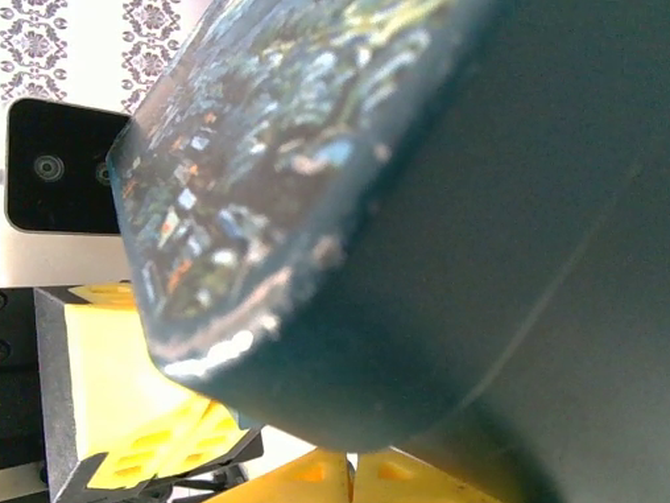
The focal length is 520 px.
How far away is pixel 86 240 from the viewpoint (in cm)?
18.1

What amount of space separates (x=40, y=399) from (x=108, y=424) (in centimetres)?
6.4

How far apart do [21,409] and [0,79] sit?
0.627 m

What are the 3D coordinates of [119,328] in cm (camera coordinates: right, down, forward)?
(-4.7, 1.7, 11.4)

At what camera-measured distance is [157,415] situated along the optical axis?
110mm

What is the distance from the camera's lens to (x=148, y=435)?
0.117 m

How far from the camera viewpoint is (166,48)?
70.8cm

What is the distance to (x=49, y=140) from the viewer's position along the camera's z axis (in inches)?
6.86

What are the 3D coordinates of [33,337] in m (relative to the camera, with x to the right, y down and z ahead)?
(-0.092, 0.026, 0.159)

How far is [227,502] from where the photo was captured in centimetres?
7.0

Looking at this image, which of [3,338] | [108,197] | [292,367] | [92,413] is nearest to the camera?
[292,367]

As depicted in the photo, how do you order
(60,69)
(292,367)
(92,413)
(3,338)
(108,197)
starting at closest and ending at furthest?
(292,367) < (92,413) < (3,338) < (108,197) < (60,69)

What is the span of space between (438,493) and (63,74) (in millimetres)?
737

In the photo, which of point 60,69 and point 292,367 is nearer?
point 292,367

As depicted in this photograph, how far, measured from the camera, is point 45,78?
0.658m

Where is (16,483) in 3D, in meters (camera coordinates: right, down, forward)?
(-0.096, 0.070, 0.155)

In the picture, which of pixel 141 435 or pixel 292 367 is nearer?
pixel 292 367

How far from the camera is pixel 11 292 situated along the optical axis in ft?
0.517

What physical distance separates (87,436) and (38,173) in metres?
0.101

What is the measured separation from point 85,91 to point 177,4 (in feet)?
0.552

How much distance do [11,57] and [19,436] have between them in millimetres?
637

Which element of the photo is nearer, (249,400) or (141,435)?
(249,400)

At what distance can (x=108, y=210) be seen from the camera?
18.5cm
